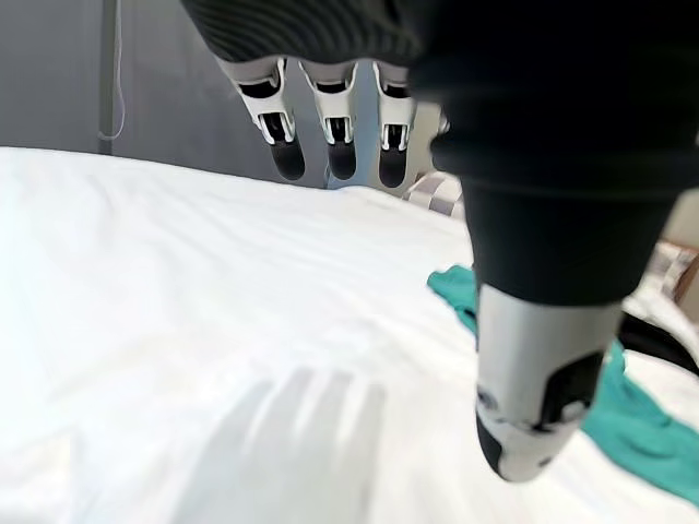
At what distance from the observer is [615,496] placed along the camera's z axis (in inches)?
7.74

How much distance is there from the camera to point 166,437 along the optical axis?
168 millimetres

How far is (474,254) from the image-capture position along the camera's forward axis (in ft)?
0.23

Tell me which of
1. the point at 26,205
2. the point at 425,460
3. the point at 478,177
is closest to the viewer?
the point at 478,177

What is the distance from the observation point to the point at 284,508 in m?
0.15

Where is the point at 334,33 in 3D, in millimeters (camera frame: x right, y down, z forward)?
(-5, -47, 66)

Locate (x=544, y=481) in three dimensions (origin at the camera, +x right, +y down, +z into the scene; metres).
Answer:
(0.109, 0.123, 0.193)

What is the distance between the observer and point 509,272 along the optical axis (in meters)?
0.06

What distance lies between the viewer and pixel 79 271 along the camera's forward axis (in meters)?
0.29

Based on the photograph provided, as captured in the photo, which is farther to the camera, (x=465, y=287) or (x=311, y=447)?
(x=465, y=287)

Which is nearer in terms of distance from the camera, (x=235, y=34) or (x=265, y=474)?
(x=235, y=34)

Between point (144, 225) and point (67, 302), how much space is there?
0.21 m

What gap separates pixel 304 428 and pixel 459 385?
130 mm

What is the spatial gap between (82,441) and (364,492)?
0.14 meters

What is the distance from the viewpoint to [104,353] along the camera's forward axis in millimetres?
210

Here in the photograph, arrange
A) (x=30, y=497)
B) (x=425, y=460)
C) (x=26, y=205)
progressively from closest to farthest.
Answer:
(x=30, y=497) < (x=425, y=460) < (x=26, y=205)

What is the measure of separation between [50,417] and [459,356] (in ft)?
0.92

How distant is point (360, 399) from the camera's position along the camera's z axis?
0.22 metres

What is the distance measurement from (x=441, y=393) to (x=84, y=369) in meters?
0.23

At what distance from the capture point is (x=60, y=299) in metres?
0.25

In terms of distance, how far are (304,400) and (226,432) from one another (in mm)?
48

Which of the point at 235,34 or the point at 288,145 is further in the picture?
the point at 288,145

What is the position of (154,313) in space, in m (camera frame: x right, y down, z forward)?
(-0.159, 0.032, 0.258)
